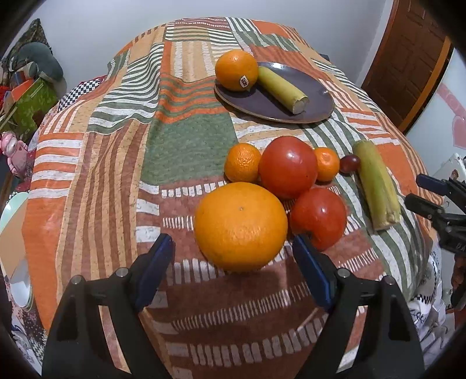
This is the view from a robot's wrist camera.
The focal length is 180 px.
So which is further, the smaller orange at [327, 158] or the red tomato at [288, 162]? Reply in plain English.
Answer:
In terms of distance to the camera, between the smaller orange at [327, 158] and the red tomato at [288, 162] the larger belongs to the smaller orange.
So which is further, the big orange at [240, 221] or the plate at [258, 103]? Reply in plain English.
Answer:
In terms of distance to the camera, between the big orange at [240, 221] and the plate at [258, 103] the larger belongs to the plate.
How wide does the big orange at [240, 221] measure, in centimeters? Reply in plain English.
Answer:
To fit around the big orange at [240, 221], the fingers should spread 6.0 centimeters.
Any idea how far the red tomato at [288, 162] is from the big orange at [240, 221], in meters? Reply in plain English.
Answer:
The distance from the red tomato at [288, 162] to the big orange at [240, 221] is 0.056 meters.
